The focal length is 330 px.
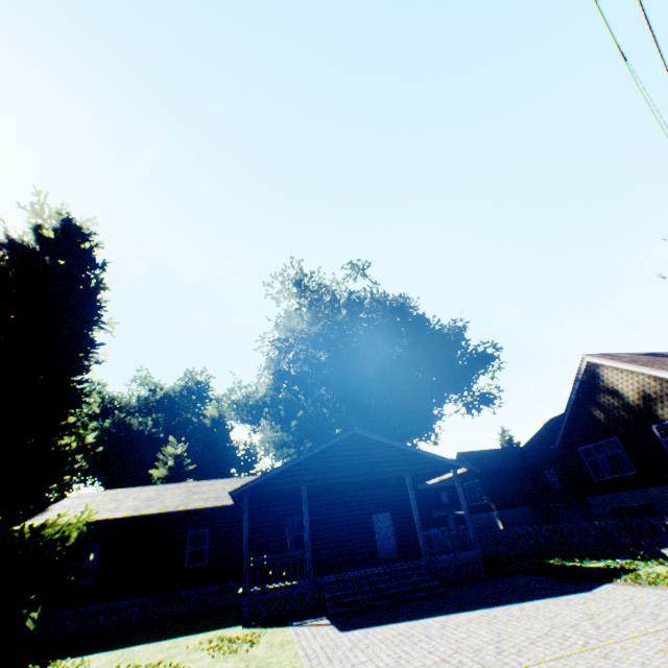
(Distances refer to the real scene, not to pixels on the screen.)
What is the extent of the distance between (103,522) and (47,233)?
14.2m

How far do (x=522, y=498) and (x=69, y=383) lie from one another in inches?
1411

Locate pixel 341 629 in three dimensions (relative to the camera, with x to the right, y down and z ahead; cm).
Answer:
(23, 882, 995)

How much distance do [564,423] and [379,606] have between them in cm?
1811

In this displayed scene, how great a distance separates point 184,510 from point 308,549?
23.3 ft

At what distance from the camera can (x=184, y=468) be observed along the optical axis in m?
41.2

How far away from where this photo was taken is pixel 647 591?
9.37 metres

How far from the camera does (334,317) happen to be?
3422 cm

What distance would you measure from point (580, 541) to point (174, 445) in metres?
41.2

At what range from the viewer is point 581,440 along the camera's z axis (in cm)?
2206

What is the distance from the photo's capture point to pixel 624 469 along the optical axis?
23.3 metres

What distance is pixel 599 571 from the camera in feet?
42.0

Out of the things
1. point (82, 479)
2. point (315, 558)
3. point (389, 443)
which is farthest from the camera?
point (82, 479)

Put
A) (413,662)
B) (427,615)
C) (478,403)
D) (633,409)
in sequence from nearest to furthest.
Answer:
(413,662), (427,615), (633,409), (478,403)

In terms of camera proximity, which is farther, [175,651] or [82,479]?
[82,479]

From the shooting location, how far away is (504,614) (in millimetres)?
9172

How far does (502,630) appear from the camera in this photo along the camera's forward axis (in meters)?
7.92

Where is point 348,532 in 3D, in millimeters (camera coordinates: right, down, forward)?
(786, 11088, 18625)

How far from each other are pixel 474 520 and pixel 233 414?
26264mm

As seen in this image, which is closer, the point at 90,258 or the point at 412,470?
the point at 90,258

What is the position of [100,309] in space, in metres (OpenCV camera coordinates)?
(-7.85, -0.83, 11.24)

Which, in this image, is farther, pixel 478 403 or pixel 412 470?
pixel 478 403

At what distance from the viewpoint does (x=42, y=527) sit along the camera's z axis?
6676mm
